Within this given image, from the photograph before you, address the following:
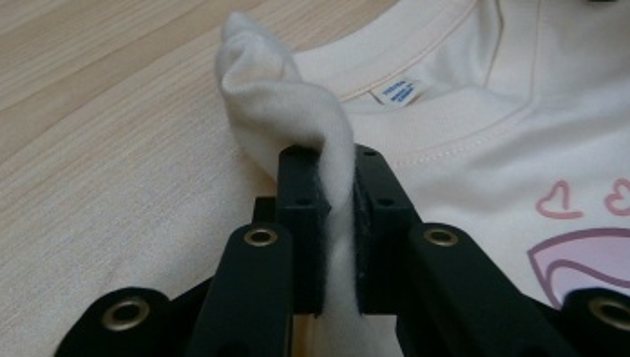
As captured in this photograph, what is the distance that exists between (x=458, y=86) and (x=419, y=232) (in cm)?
8.2

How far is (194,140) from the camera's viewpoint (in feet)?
0.439

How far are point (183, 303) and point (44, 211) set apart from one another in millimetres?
83

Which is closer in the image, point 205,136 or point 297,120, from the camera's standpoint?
point 297,120

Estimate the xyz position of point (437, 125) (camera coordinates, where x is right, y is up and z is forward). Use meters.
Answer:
(0.039, 0.017, 0.127)

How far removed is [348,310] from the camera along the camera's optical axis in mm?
87

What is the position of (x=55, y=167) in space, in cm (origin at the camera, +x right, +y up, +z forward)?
(-8.6, 0.4, 12.6)

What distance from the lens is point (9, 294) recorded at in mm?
110

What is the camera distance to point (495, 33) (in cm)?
15.2

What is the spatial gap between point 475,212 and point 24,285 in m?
0.133

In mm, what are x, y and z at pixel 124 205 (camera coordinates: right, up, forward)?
(-61, -9, 123)

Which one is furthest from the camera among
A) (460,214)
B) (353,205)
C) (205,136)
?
(205,136)

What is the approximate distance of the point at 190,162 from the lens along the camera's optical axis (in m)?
0.131

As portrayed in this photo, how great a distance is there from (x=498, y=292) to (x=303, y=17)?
0.133 metres

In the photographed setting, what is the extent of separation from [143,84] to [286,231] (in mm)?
98

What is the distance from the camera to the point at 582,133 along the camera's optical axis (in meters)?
0.130

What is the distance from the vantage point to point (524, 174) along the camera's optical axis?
0.392 feet

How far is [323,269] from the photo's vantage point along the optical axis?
88mm

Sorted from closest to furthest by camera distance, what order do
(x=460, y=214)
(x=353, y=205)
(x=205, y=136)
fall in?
(x=353, y=205) → (x=460, y=214) → (x=205, y=136)

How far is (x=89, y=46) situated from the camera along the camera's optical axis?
0.146m

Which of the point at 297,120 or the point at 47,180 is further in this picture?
the point at 47,180

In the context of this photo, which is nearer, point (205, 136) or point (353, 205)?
point (353, 205)

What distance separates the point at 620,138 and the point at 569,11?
5.0 cm
